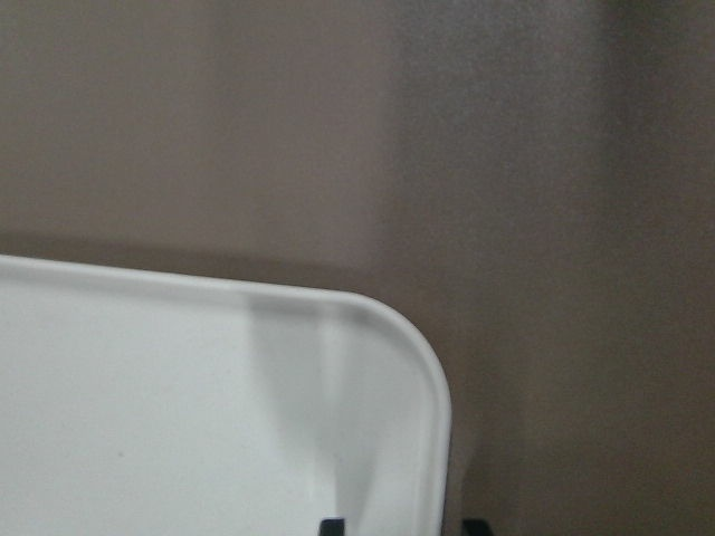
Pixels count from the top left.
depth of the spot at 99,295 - 0.18 m
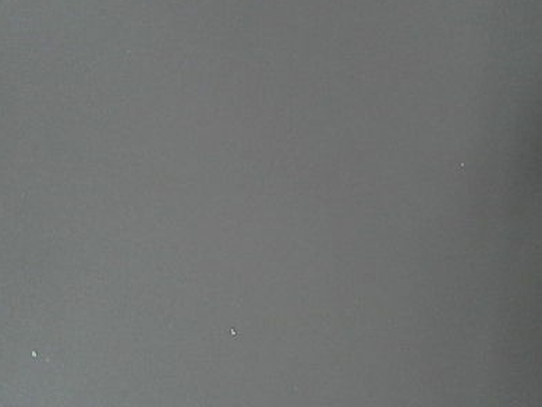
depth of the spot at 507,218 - 0.35 m
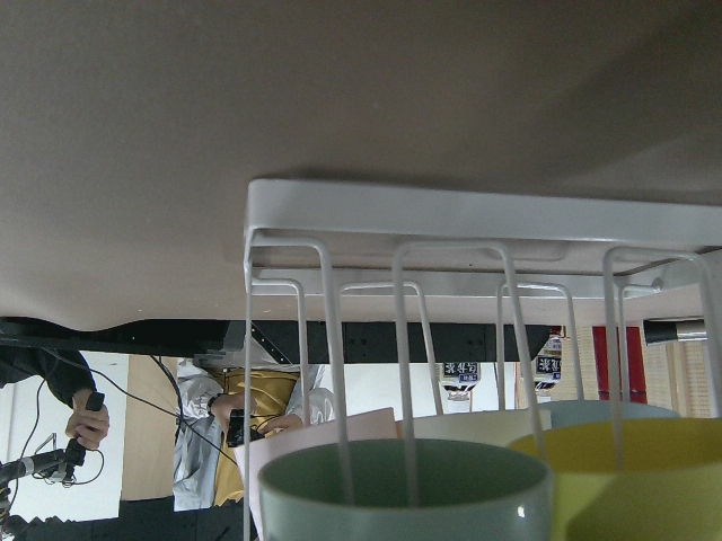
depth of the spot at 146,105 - 0.11 m
